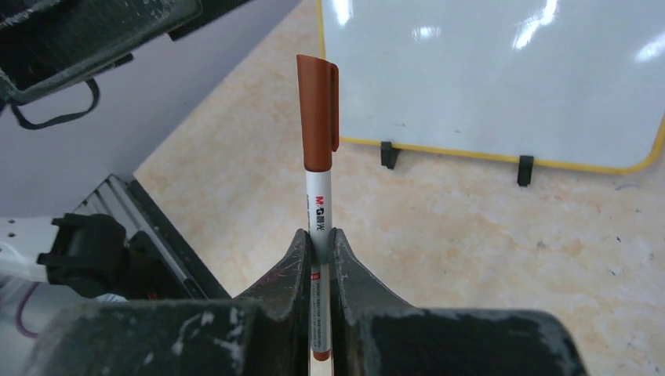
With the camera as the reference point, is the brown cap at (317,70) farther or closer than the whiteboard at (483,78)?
closer
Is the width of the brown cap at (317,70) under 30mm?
Yes
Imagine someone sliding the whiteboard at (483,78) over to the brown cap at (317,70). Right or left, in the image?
left
